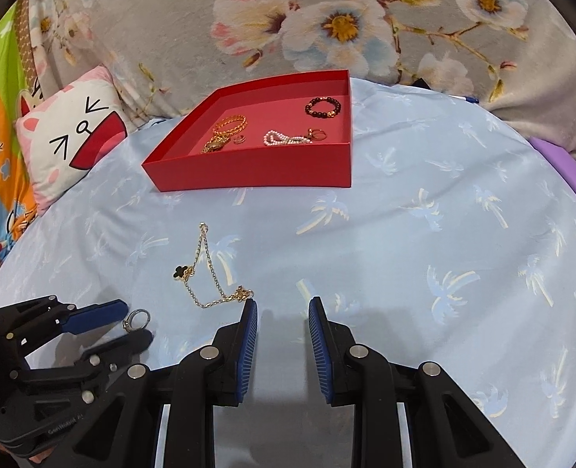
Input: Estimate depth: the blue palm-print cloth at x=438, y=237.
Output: Around 16.3 cm.
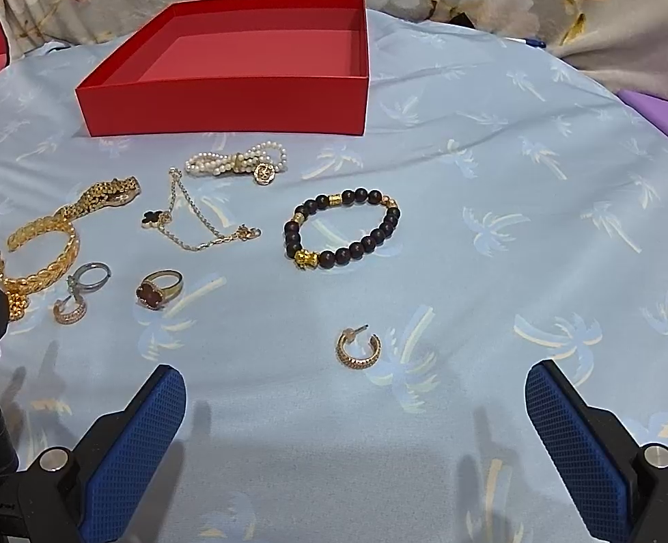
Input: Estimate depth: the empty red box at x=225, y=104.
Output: Around 29.1 cm.
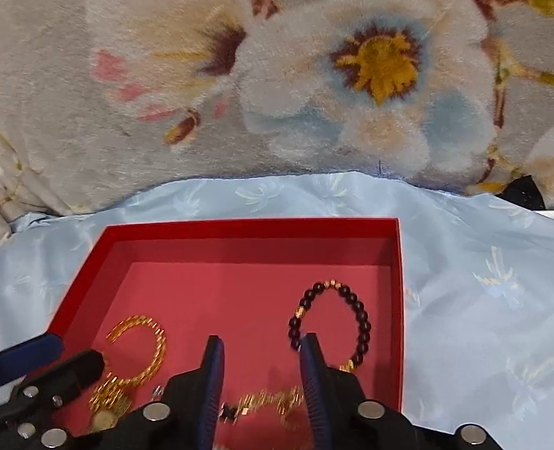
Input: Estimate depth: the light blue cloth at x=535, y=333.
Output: Around 17.6 cm.
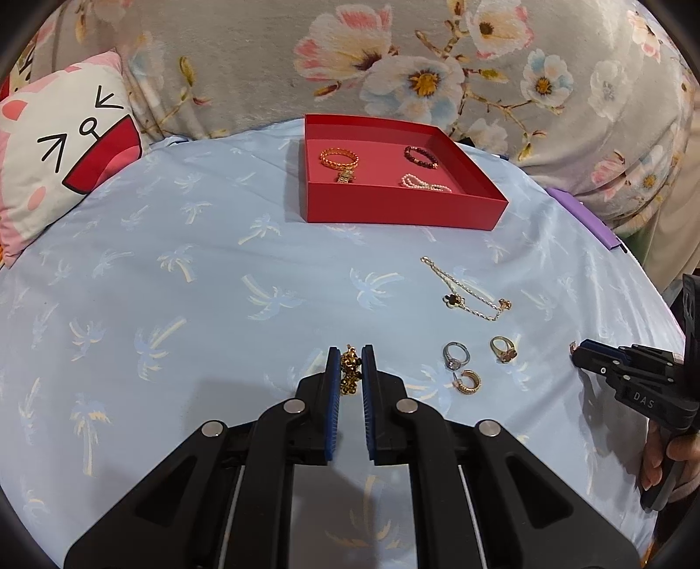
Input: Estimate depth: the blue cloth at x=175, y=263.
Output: Around 20.2 cm.
